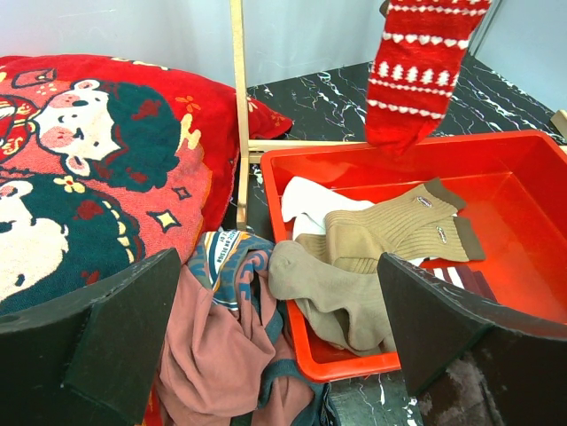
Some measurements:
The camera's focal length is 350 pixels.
How far apart sideways are the gripper tips and the white sock at [304, 195], and in what direction? (in centimetres) Number only. Count right as positive.
2.7
Does reaching the red sock at [426, 35] mean moving the hand left or right?
right
Advance the TCP 11cm along its approach direction: would it remain short of the red sock at [426, 35]?
yes
How far must the end effector move forward until its tips are level with the white sock at [304, 195]? (in centimetres) Number only.
25.0
